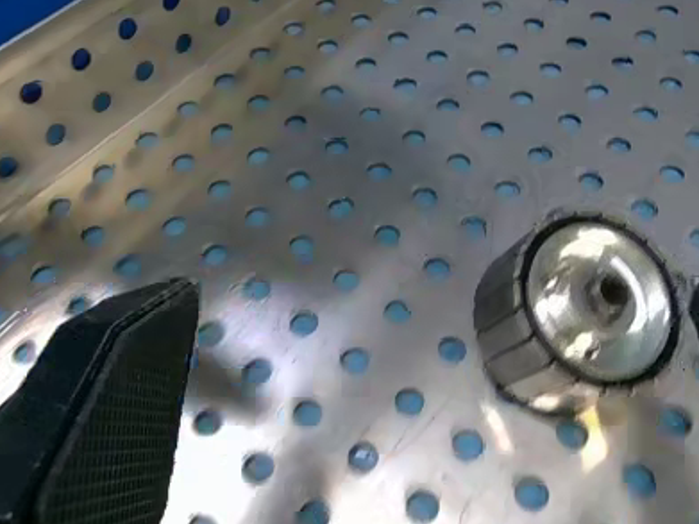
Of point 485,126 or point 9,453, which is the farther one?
point 485,126

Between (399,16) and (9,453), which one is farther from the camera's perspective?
(399,16)

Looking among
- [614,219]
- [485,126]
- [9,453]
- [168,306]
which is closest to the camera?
[9,453]

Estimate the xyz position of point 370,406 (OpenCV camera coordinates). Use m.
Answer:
(0.004, 0.031, 0.151)

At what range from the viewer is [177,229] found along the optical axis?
182 mm

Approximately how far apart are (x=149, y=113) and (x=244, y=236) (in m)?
0.055

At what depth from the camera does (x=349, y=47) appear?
0.704ft

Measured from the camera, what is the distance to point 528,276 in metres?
0.134

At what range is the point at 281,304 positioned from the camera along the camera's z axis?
166 mm

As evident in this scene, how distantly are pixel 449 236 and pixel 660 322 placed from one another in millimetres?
56

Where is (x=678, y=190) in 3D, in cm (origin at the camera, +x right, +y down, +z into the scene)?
(8.4, -1.8, 17.7)

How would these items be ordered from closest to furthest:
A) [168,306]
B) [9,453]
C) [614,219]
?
[9,453], [168,306], [614,219]

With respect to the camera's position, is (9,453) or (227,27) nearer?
(9,453)

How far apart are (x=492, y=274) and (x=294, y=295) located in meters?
0.047

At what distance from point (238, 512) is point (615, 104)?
0.145 m

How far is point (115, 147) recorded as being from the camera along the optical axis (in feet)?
0.648

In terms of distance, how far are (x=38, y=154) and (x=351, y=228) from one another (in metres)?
0.085

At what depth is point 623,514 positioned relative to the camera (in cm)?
13.6

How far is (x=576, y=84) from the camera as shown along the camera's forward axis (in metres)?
0.200

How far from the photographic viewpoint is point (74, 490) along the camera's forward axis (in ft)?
0.209

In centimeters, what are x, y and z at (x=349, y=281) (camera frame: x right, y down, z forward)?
(0.0, 0.5, 16.9)

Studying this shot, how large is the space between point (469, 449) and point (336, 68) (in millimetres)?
119

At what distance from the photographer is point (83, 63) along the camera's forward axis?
183 mm
